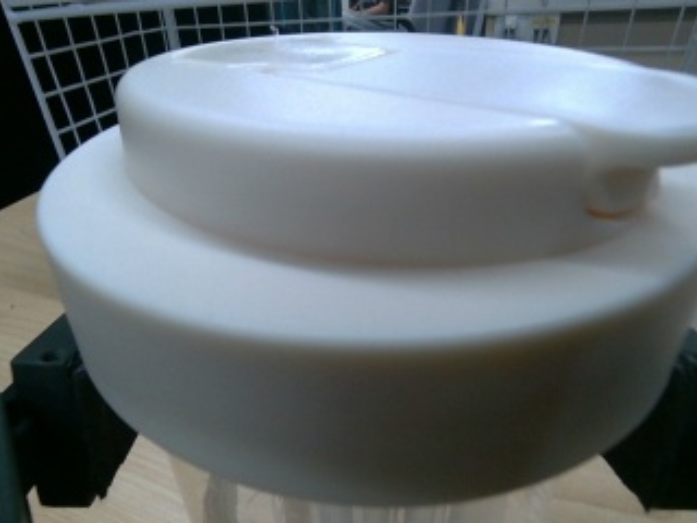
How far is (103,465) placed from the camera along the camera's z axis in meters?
0.073

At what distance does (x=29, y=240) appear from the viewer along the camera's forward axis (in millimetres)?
423

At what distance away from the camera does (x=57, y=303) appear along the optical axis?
337mm

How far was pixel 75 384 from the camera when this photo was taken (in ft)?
0.212

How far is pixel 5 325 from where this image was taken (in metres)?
0.319

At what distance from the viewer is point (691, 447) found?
0.073m

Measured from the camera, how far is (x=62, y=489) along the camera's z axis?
0.233 feet

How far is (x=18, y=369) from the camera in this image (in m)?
0.064

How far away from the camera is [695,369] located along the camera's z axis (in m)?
0.069
